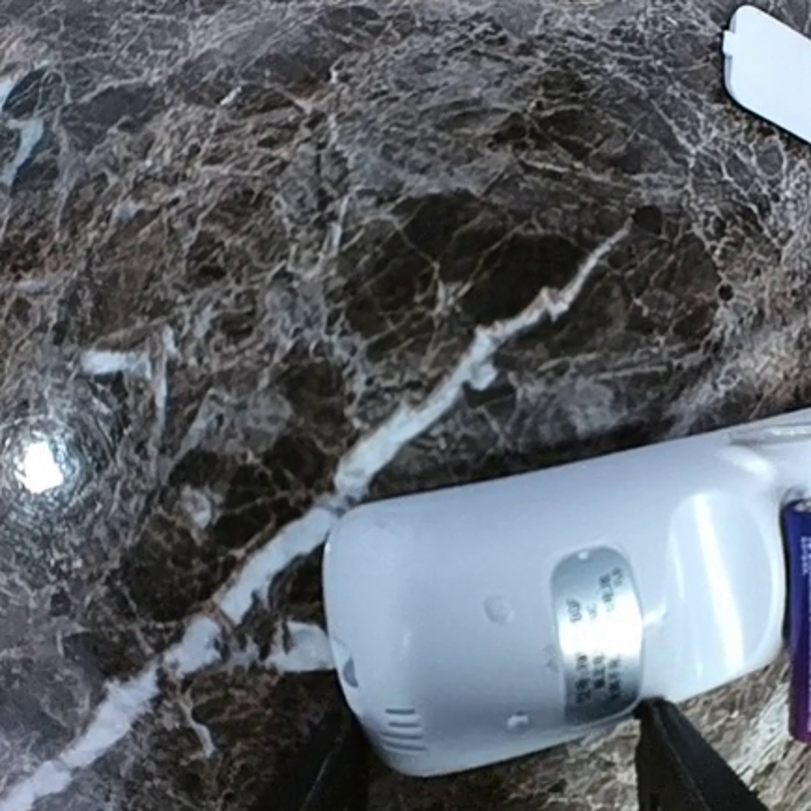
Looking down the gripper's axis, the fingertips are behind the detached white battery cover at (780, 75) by 2.9 inches.
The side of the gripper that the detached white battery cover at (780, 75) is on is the right.
